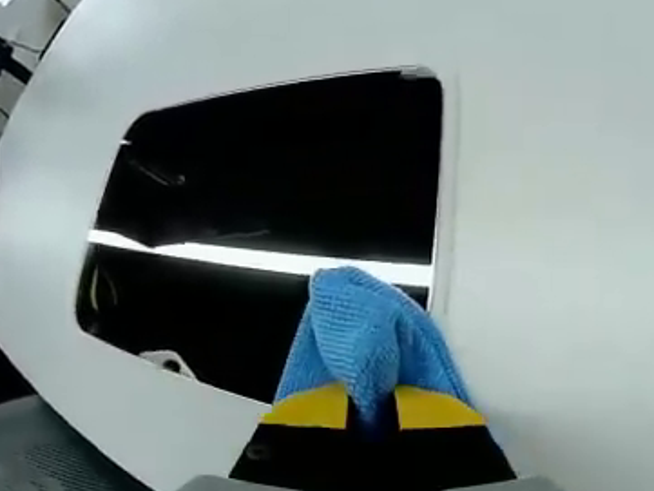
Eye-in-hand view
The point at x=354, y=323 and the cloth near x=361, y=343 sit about 0.2 inches from each other.
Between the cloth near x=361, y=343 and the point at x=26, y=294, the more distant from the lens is the point at x=26, y=294.
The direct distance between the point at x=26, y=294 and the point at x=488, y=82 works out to 14.2 inches.
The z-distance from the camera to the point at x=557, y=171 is 4.9 inches.
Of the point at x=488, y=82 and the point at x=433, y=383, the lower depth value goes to the point at x=433, y=383.
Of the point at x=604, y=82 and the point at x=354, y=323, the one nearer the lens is the point at x=354, y=323.
